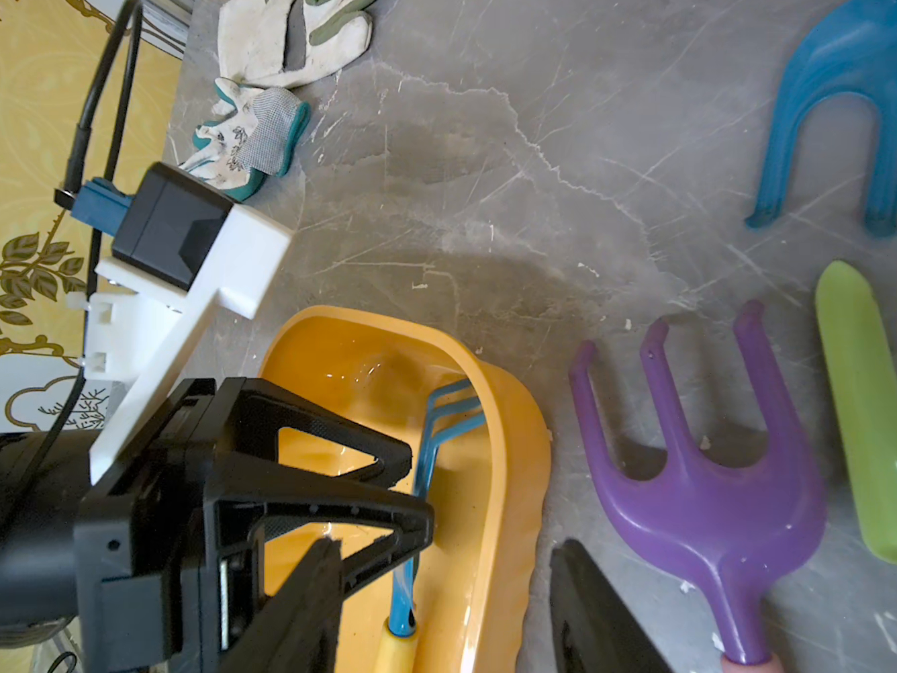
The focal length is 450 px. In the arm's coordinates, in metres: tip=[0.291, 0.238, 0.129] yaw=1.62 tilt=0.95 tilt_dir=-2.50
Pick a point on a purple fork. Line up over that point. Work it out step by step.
Purple fork: pixel (721, 525)
Spot straight below the gripper: (603, 510)
Error right in the picture ≈ 0.039 m
Error up in the picture ≈ -0.001 m
Picture right, in the arm's axes = (cos(yaw), sin(yaw)) = (cos(1.62), sin(1.62)) = (-0.049, 0.999)
Picture up, in the arm's axes = (-sin(yaw), cos(yaw)) = (-0.999, -0.049)
Move = error right × picture right + error up × picture up = 0.039 × (-0.049, 0.999) + (-0.001) × (-0.999, -0.049) = (-0.001, 0.039) m
New position = tip + move = (0.291, 0.238) + (-0.001, 0.039) = (0.290, 0.277) m
Distance to move = √((-0.001)² + 0.039²) = 0.039 m
Lined up before moving (within 0.02 m)? 0.039 ≥ 0.02, so no
